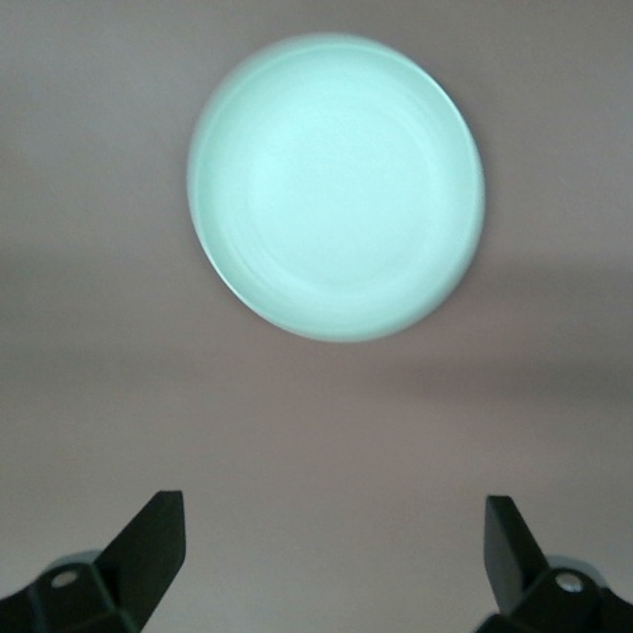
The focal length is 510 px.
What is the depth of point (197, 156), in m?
0.399
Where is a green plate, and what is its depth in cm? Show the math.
Location: (335, 174)
Endpoints: (234, 72), (437, 304)
Span in the image = √((437 - 234)² + (304 - 72)²) = 308 px
Physical span ≈ 24.6 cm
Distance from the camera = focal length × physical span / span in the image = 510 × 24.6 / 308 = 40.7 cm
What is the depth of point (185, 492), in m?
0.502
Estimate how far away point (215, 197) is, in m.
0.416
